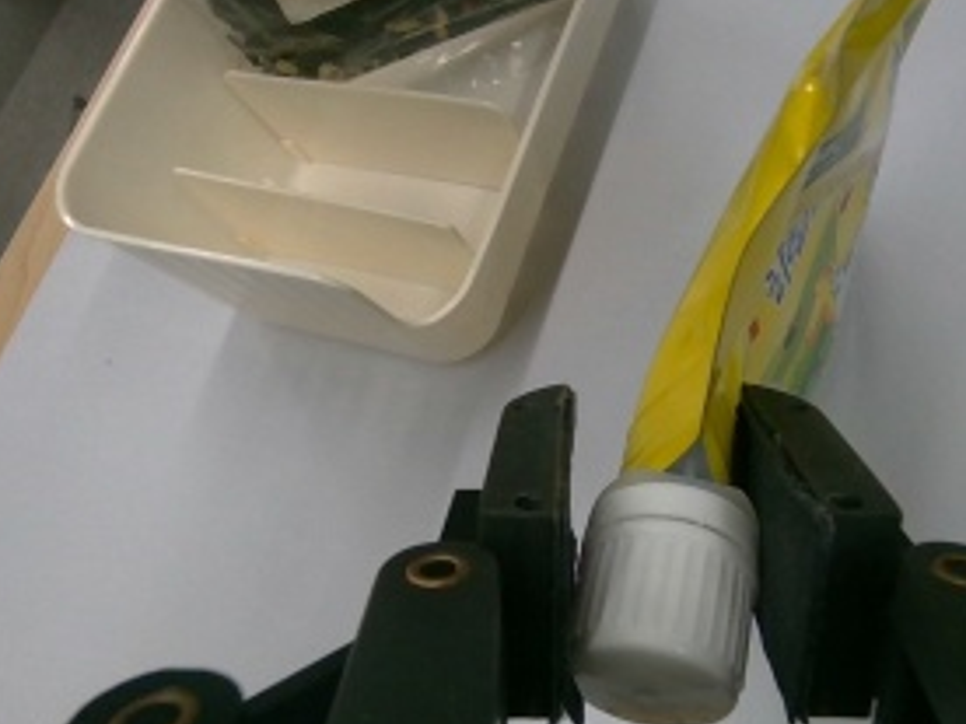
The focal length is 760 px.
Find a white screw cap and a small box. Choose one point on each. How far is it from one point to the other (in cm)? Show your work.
White screw cap: pixel (670, 571), depth ~ 8.2 cm
Small box: pixel (281, 152), depth ~ 34.1 cm
Difference across the image ~ 19.5 cm
Depth difference = 34.1 - 8.2 = 25.9 cm
Distance = sqrt(difference across the image**2 + depth difference**2) = sqrt(19.5**2 + 25.9**2) = 32.4 cm
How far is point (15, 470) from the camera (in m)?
0.34
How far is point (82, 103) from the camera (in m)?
1.35
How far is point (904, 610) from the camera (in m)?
0.07
